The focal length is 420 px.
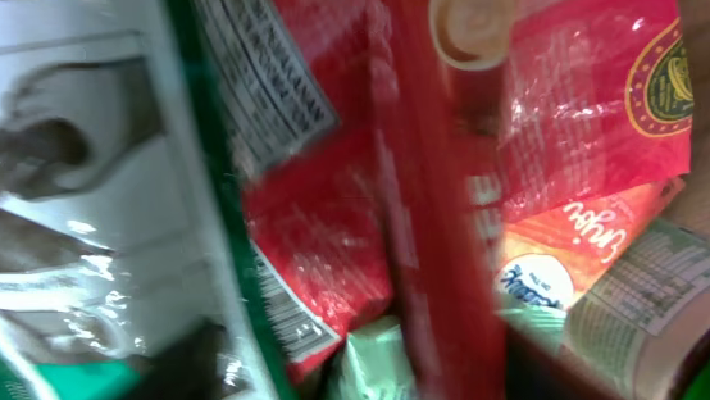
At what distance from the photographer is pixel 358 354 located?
0.364ft

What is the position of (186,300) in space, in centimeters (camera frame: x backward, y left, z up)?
(-8.8, 3.6, -2.2)

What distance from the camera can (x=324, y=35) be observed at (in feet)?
0.252

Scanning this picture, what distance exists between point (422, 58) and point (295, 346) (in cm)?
7.8

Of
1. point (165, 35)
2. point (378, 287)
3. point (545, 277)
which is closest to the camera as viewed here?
point (165, 35)

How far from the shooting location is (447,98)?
0.082 meters

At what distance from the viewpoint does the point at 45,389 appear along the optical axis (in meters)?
0.092

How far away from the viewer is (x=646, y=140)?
0.103m

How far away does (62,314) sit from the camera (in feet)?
0.275

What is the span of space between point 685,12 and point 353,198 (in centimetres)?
14.9

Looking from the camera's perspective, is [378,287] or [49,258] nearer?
[49,258]

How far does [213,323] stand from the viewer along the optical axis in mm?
88

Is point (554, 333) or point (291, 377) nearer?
point (291, 377)

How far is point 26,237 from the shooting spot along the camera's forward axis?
3.02 inches

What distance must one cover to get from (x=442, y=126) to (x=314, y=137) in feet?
0.083

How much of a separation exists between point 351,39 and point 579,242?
0.105 m

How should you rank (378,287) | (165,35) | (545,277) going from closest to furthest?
1. (165,35)
2. (378,287)
3. (545,277)

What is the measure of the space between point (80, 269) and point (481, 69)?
89mm

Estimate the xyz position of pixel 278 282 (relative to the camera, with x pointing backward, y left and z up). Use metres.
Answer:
(-0.097, 0.018, -0.019)

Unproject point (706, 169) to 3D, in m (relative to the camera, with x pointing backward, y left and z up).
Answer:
(-0.187, -0.155, 0.013)

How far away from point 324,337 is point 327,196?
43mm

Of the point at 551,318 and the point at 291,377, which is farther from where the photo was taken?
the point at 551,318

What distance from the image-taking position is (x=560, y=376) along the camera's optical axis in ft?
0.216
